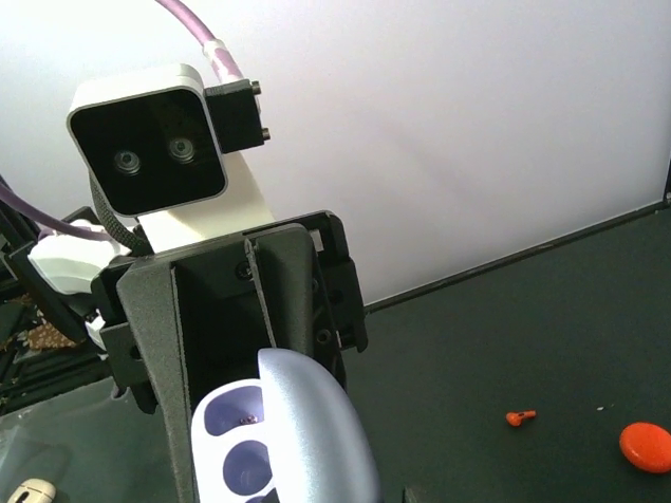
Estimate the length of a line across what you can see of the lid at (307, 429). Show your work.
Actual size ~ 2.1 cm
Edge pixels: (270, 436), (358, 421)
Size in the image = sqrt((358 - 270)**2 + (436 - 421)**2) = 89 px
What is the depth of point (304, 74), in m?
0.593
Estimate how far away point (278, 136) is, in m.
0.633
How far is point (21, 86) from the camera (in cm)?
52.8
